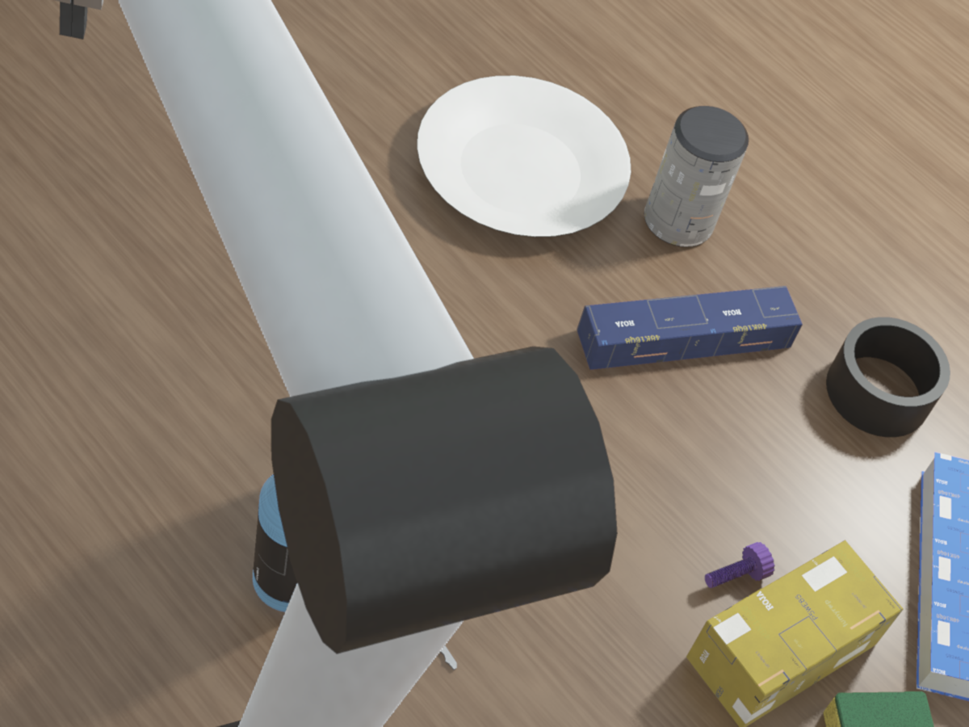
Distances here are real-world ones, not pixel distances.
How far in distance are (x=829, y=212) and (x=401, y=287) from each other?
1072 mm

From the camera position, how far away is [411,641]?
22.30 inches

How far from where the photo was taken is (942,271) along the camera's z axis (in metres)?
1.54

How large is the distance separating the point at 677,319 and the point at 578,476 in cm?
92.4

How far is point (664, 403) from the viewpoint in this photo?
54.99 inches

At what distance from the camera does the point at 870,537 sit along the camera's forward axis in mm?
1349

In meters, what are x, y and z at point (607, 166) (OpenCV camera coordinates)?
(0.114, -0.182, 1.528)

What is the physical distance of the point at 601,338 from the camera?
1.38m

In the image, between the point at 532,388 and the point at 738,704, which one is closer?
the point at 532,388

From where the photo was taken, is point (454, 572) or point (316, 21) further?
point (316, 21)

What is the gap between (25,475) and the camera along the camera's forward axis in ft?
4.14

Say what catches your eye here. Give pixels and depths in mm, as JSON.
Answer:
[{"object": "bolt", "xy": [750, 565], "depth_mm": 1293}]

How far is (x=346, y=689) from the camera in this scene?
24.78 inches

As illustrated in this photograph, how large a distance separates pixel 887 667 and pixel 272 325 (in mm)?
847

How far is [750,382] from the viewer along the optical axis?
142.4cm

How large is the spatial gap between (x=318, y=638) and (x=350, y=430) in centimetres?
14.6

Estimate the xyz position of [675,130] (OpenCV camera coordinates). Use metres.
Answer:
(0.165, -0.201, 1.422)

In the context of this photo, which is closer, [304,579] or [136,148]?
[304,579]
